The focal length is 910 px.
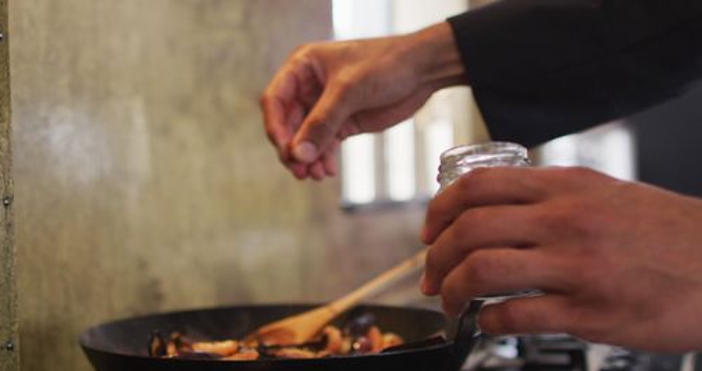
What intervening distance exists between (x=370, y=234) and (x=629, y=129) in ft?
8.65

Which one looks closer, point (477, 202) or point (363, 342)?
point (477, 202)

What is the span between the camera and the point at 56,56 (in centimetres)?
112

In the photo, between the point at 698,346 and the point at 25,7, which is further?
the point at 25,7

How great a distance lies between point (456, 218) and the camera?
553mm

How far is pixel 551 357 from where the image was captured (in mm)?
1293

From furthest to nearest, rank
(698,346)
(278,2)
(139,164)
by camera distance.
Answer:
(278,2)
(139,164)
(698,346)

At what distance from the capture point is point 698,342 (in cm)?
50

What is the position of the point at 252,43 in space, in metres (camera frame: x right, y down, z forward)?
(-0.17, -0.24, 1.57)

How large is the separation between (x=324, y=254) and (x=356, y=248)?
18 centimetres

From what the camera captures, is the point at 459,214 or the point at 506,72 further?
the point at 506,72

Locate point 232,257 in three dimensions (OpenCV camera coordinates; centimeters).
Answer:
(-19, 12, 149)

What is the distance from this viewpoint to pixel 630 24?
3.35 feet

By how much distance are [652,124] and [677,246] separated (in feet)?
13.2

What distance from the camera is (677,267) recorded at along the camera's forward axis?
0.49 m

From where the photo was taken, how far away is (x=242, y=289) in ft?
4.99

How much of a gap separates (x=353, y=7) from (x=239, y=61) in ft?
3.05

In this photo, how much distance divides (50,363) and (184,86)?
47 cm

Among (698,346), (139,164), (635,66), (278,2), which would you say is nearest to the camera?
(698,346)

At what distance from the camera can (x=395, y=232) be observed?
7.44ft

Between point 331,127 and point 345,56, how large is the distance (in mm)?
90

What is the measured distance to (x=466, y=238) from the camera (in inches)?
20.9

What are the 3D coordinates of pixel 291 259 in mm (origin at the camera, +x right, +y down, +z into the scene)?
(-111, 137, 1693)
